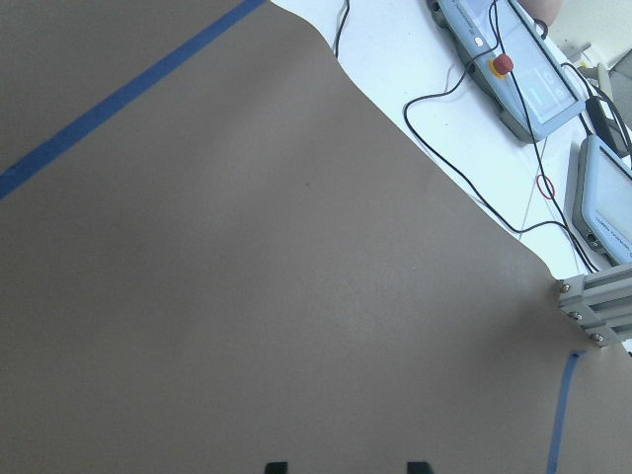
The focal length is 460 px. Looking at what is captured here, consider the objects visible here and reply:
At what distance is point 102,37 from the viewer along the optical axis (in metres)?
0.279

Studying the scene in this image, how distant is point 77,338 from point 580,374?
1.313 feet

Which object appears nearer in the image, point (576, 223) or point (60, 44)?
point (60, 44)

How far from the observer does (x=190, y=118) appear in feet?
0.955

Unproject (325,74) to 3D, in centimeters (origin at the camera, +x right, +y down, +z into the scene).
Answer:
(0.7, -13.4, 37.2)

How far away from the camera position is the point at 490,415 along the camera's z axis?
13.09 inches

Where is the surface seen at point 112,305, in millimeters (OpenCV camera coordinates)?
(-102, 33, 228)

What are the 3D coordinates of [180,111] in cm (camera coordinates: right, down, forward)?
(-8.6, -8.1, 28.9)

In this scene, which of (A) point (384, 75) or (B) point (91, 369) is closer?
(B) point (91, 369)

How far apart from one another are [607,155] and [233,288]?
78.4 cm

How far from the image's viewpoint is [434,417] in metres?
0.306

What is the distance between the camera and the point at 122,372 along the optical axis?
0.723 feet

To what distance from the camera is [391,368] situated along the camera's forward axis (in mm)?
303

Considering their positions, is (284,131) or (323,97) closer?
(284,131)

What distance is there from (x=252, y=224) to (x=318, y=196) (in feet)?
0.193

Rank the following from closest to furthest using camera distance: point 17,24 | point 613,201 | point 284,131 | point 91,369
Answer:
point 91,369 → point 17,24 → point 284,131 → point 613,201

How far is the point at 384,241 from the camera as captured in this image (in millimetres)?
341

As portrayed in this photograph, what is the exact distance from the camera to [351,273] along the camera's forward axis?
31.4cm

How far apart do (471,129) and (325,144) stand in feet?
1.257

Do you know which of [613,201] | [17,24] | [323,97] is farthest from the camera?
[613,201]

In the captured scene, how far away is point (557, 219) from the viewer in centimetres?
68.3

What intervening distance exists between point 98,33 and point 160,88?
4.8cm

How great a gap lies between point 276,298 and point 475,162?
1.471 feet
